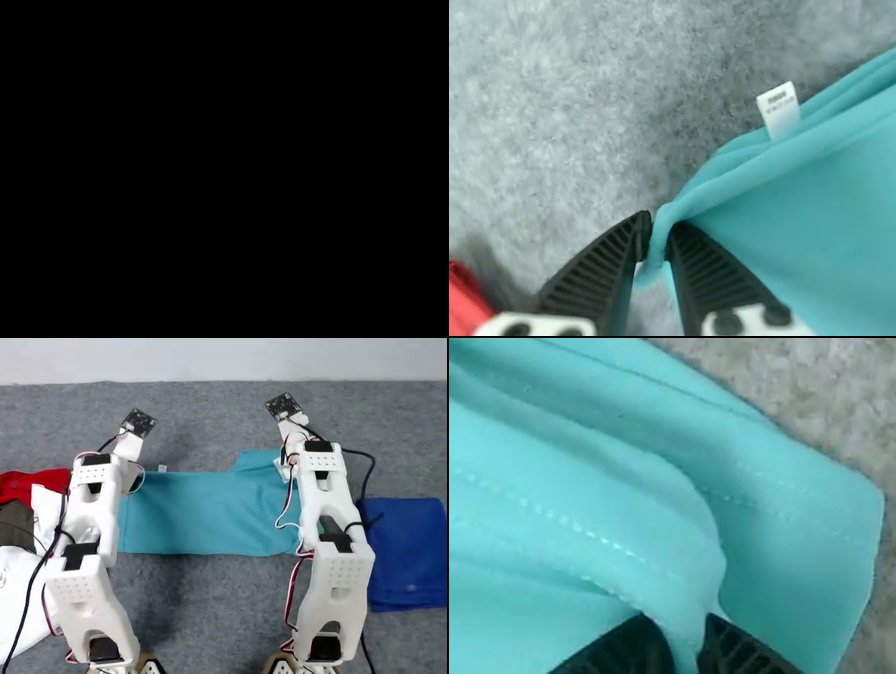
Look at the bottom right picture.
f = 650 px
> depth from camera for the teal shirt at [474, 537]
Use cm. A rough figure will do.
13 centimeters or so.
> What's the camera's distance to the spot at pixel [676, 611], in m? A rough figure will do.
Approximately 0.13 meters.
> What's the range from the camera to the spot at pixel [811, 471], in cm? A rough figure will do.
Estimated at 14 centimeters.
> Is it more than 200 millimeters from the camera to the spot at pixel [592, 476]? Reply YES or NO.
NO
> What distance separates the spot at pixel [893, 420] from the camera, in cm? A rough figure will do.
Estimated at 15 centimeters.
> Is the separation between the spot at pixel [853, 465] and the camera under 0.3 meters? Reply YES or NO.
YES
